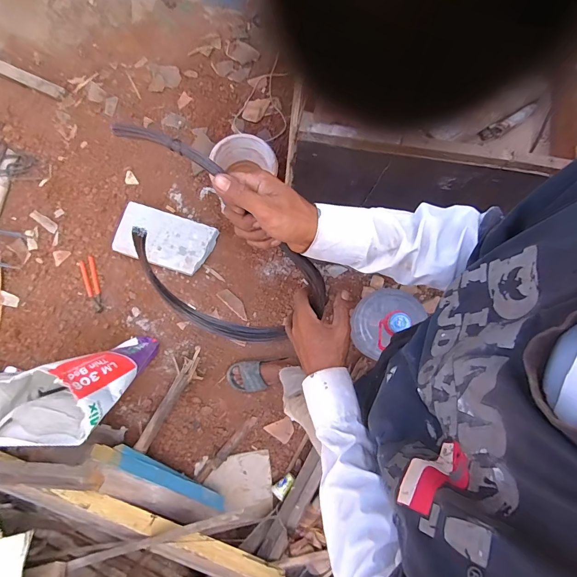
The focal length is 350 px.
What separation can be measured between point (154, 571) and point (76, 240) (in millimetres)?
1224

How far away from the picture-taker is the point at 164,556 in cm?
117.1

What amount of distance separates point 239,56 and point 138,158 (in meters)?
0.666

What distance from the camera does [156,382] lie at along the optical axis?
131.9 centimetres

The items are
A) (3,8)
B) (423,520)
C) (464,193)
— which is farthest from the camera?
(3,8)

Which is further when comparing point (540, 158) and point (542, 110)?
point (542, 110)

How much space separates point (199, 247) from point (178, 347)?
0.393m

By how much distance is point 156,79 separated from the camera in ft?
5.250

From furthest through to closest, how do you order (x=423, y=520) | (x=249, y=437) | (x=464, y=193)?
(x=249, y=437)
(x=464, y=193)
(x=423, y=520)

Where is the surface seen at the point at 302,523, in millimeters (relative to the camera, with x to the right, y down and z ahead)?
(53, 913, 1367)

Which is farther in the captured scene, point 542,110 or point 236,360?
point 236,360

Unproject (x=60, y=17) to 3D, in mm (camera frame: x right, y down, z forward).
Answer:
(-1102, -1306, 1697)

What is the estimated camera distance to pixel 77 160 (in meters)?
1.531

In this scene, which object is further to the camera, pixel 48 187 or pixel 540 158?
pixel 48 187

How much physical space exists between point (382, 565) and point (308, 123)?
60.6 cm

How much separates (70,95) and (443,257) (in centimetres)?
184.7

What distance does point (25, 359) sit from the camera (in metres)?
1.347

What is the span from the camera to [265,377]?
1.310 meters

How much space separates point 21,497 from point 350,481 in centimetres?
119.9

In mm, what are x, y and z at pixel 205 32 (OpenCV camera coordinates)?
(-386, -1190, 1635)

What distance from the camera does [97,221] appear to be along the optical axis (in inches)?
57.74

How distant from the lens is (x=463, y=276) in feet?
1.197

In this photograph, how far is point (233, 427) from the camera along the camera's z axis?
136.1 centimetres
